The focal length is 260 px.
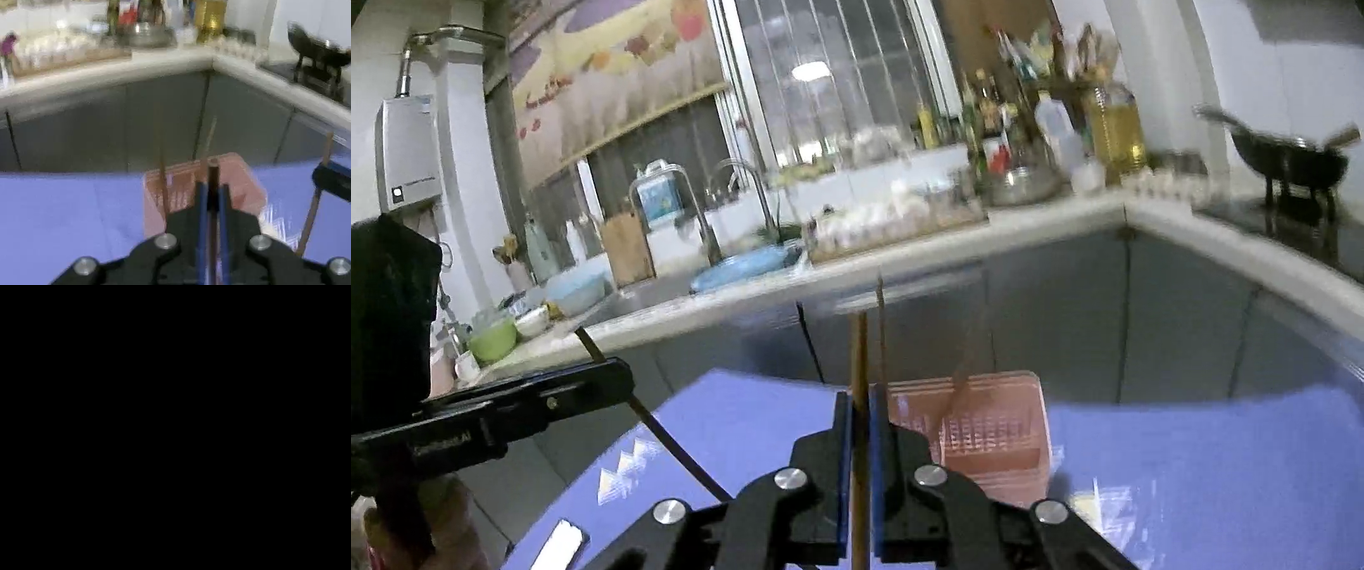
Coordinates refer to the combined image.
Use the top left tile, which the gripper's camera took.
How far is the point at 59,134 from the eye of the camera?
26.96 inches

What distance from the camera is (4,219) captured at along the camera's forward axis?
361mm

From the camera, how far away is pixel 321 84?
2.688 feet

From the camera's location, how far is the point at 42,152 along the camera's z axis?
670 millimetres

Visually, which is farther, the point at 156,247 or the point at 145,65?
the point at 145,65

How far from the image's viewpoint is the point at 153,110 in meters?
0.90

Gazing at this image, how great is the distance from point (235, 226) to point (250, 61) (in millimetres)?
998

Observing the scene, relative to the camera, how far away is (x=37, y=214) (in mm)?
390

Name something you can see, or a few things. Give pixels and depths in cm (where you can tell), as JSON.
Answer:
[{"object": "lighter chopstick", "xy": [309, 227]}, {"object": "dark brown chopstick", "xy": [214, 169], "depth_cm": 12.0}, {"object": "L-shaped counter", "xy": [165, 65], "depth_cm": 83.2}, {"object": "pink slotted basket", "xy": [241, 173], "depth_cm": 39.9}, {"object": "purple-clothed table", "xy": [40, 223], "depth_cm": 37.5}]

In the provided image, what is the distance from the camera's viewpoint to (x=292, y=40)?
852mm

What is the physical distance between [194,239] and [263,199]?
297mm

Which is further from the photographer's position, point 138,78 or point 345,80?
point 345,80

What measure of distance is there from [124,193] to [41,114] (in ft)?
1.13

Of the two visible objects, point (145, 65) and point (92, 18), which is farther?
point (92, 18)

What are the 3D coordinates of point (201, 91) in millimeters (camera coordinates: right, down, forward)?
(105, -207, 1034)

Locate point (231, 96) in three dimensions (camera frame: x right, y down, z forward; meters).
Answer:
(0.214, -0.176, 0.955)

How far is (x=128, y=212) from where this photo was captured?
1.409ft

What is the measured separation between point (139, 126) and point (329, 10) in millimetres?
1058
